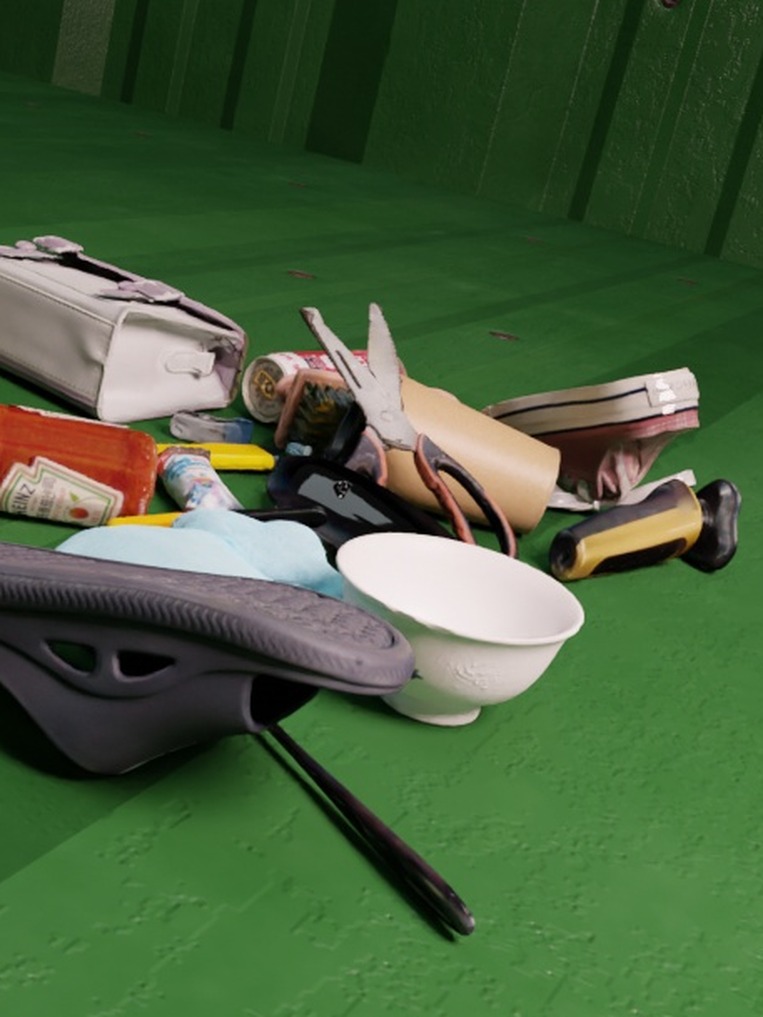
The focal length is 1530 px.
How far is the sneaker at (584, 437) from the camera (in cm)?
107.3
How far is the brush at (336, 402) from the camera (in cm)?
109.9
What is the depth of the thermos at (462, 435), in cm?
100.5
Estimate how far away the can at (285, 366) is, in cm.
117.4
